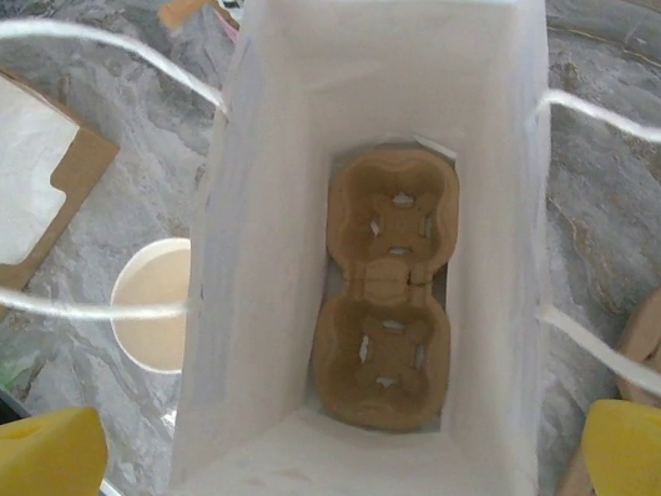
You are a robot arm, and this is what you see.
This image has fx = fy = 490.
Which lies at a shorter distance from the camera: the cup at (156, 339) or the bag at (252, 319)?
the bag

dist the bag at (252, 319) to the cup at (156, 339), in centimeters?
15.0 centimetres

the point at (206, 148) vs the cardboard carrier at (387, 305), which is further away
the point at (206, 148)

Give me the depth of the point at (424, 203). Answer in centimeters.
42.9 centimetres

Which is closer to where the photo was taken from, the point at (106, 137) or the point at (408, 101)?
the point at (408, 101)

